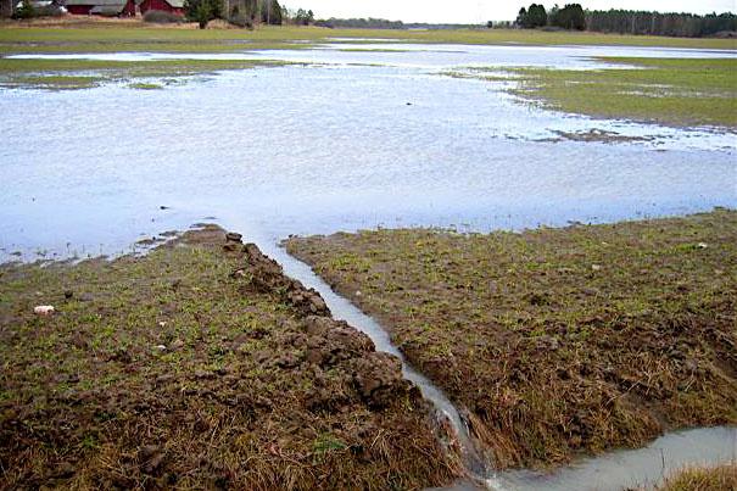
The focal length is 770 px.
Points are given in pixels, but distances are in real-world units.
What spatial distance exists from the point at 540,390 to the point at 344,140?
1548 cm

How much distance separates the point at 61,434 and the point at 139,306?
2840 millimetres

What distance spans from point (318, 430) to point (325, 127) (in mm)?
18728

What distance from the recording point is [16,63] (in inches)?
1708

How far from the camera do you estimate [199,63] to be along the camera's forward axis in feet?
161

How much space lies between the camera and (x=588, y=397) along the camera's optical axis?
26.4ft

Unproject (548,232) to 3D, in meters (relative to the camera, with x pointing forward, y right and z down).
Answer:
(13.62, 3.18, -0.24)

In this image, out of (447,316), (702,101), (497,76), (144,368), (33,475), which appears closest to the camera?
(33,475)

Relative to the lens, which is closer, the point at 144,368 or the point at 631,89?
the point at 144,368

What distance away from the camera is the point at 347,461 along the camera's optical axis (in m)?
6.96

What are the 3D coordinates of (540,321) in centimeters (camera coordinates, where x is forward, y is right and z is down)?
(943, 210, 92)

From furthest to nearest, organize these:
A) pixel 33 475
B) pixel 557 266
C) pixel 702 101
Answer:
pixel 702 101
pixel 557 266
pixel 33 475

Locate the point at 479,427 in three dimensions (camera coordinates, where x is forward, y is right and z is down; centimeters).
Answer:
(761, 109, 179)

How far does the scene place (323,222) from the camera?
1428cm

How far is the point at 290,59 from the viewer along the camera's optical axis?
187 ft

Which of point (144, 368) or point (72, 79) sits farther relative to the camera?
point (72, 79)

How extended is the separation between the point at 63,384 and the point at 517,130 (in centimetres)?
1973

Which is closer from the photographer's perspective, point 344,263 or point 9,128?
point 344,263

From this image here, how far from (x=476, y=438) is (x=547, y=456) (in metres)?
0.69

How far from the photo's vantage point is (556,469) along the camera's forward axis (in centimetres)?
728

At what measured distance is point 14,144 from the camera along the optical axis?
20.6 meters

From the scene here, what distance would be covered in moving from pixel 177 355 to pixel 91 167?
11536mm

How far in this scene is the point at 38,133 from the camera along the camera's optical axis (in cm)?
2234
